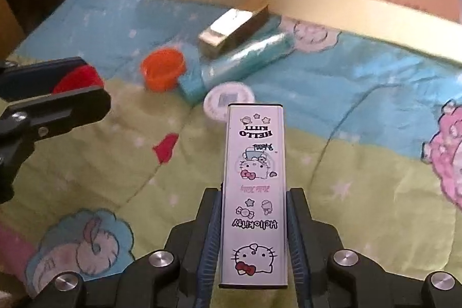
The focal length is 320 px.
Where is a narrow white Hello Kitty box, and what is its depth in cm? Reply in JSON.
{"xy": [255, 175], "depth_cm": 12.2}
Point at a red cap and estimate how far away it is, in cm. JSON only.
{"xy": [77, 77], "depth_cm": 15.2}
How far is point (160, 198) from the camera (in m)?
0.156
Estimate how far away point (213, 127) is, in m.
0.180
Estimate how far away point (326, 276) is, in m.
0.074
